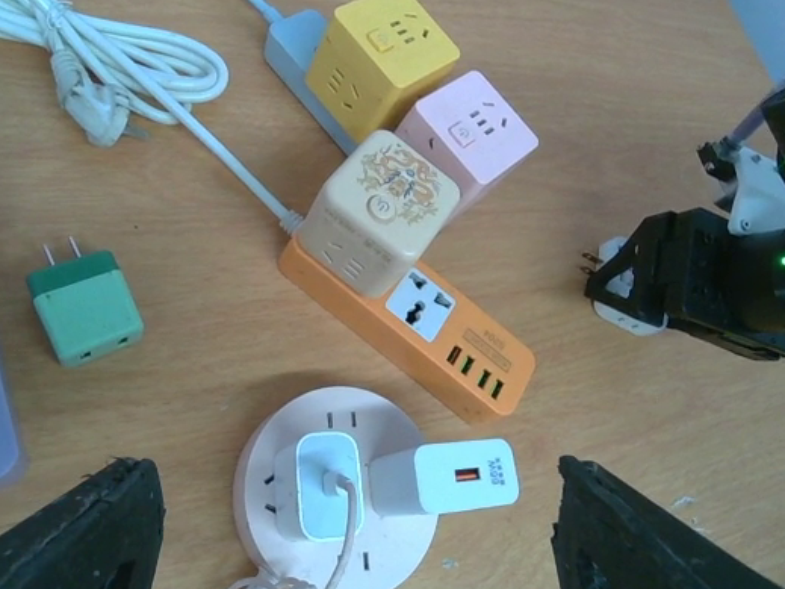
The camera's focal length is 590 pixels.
### If a zoomed-in crop is centered on the white charger plug near (445, 477) and I want it on the small green plug near (82, 299) instead, which way do I slide the crop, left or right?
left

### If the robot must leave behind whichever item appears nearer the top of the photo, which of the small green plug near (82, 299) or the white charger plug near (445, 477) does it take?
the white charger plug

### If this photo were flipped upside down, would the white socket block near (381, 208) appear above the small green plug near (82, 299)?
no

### Were the wrist camera rolled upside down about its lens axis, would the white socket block near (381, 208) show up to the right or left of the small green plug near (82, 299)?
left

